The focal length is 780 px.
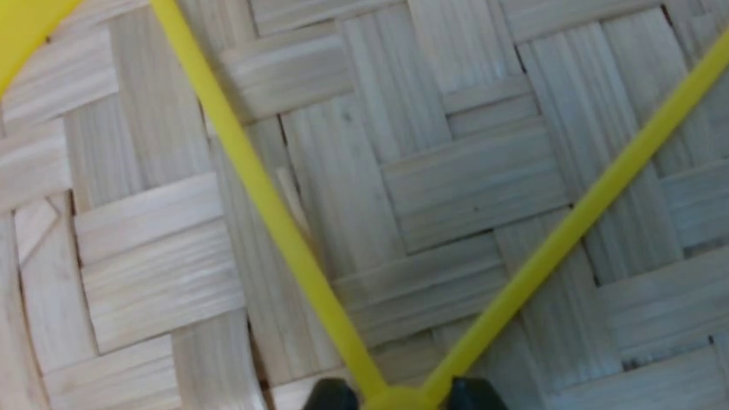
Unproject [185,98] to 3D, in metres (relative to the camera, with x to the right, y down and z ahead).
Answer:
(-0.031, -0.019, 0.140)

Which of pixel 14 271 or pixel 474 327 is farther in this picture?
pixel 14 271

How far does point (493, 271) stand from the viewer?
12.6 centimetres

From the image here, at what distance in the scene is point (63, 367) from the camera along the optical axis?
136 millimetres

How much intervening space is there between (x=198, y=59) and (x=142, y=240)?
0.033 m

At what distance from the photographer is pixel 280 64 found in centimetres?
13.7

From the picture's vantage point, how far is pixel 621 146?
0.126m

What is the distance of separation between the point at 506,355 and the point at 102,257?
0.232ft

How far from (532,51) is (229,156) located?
5.4 cm

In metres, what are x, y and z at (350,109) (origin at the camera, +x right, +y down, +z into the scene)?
(-0.002, -0.016, 0.134)

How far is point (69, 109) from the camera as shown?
0.146m

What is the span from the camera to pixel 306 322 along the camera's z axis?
0.126m

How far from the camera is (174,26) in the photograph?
0.142 metres

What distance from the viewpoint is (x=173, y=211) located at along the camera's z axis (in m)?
0.135

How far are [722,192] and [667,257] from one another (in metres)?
0.014

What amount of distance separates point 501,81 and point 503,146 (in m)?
0.011

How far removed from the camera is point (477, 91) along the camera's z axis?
0.431 feet

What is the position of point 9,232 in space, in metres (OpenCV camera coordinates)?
(-0.065, 0.005, 0.145)

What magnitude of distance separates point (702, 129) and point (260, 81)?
7.4 centimetres
